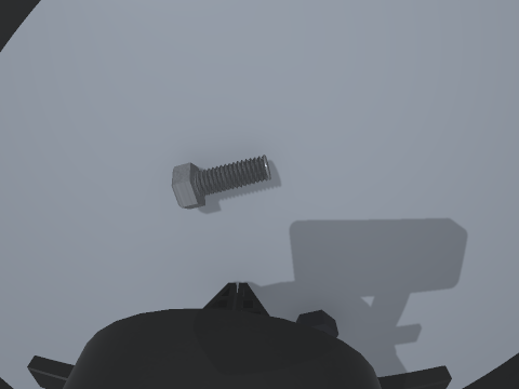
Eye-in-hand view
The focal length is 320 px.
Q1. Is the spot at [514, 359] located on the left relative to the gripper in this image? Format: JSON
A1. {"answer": false}

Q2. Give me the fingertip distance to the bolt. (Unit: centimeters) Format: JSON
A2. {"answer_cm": 4.7}

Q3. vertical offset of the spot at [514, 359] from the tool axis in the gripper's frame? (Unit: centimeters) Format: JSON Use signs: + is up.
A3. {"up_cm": -8.5}

